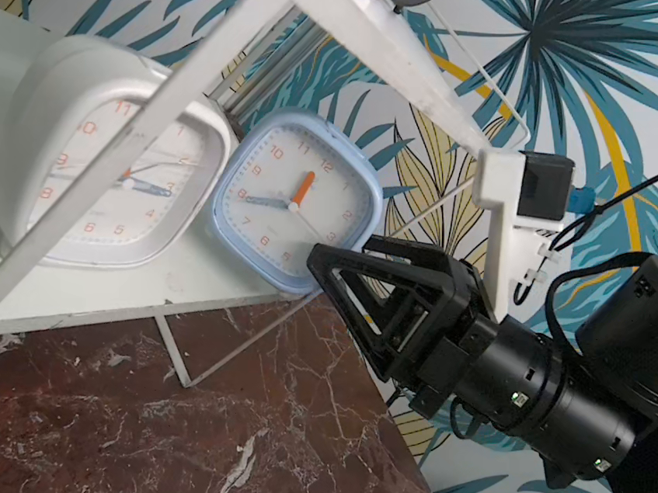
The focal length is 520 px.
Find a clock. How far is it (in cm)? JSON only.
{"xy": [297, 195], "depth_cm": 33.2}
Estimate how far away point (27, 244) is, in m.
0.164
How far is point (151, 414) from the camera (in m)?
0.451
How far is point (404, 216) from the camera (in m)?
0.844
